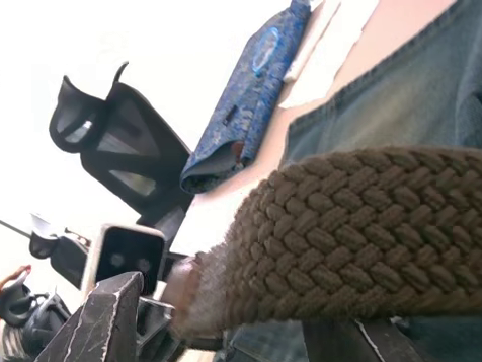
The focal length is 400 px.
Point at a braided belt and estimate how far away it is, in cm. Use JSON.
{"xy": [375, 232], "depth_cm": 7.1}
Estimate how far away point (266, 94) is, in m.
0.602
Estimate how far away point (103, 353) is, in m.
0.065
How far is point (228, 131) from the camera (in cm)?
62.3
